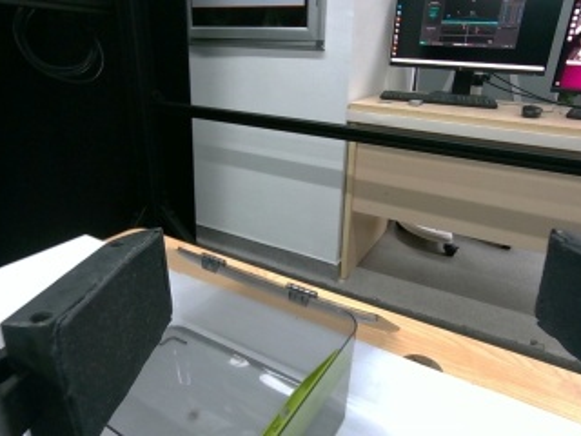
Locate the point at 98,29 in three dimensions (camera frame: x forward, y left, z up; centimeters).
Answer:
(141.9, 66.8, 65.9)

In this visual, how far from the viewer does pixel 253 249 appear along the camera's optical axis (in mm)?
1851

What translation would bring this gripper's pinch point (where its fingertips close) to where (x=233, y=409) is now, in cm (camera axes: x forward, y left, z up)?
(23.9, 6.6, -16.3)

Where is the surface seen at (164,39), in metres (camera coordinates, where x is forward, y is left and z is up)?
(1.413, 0.442, 0.630)

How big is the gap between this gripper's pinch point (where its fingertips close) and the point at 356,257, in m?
1.674

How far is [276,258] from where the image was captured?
179.4cm

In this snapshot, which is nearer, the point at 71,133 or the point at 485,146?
the point at 485,146

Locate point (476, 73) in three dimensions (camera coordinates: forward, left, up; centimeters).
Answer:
(160.6, -78.5, 61.0)

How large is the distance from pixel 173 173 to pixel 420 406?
1.477 metres

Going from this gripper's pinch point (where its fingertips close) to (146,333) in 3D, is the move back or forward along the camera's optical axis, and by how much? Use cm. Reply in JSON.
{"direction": "back", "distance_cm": 2.6}

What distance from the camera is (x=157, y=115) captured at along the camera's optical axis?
1.533 m

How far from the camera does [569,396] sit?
1.248 feet

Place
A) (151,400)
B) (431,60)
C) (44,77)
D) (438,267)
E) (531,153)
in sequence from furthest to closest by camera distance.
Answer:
(438,267) → (431,60) → (44,77) → (531,153) → (151,400)

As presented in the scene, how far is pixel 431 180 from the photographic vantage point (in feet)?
4.415

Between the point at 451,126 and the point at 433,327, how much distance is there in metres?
0.913

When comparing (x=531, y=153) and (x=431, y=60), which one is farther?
(x=431, y=60)

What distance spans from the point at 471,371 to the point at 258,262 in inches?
56.07

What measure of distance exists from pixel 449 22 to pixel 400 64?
0.783 feet

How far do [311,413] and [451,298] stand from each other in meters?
1.472

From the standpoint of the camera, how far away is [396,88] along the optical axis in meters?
1.788

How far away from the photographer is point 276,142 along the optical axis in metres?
1.589

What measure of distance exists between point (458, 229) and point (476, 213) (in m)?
0.090

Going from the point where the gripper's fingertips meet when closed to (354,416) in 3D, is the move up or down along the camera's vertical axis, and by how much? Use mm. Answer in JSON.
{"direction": "down", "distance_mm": 168}

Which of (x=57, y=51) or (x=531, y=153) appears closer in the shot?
(x=531, y=153)

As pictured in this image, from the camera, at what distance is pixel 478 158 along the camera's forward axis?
941mm

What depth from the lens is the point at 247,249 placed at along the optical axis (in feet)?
6.122

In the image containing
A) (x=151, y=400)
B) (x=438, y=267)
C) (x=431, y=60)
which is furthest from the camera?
(x=438, y=267)
